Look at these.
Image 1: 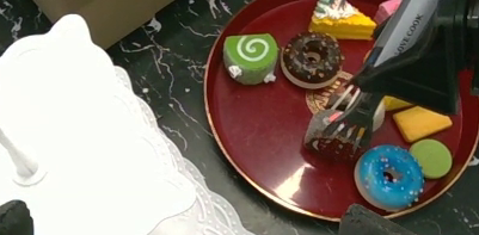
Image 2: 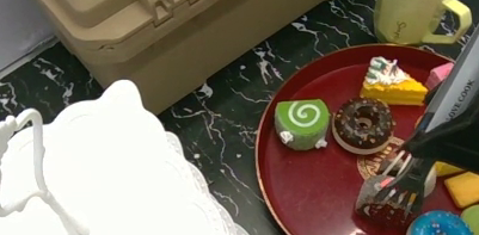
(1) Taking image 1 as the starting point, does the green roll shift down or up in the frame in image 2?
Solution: down
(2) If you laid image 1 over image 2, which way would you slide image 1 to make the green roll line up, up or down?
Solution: down
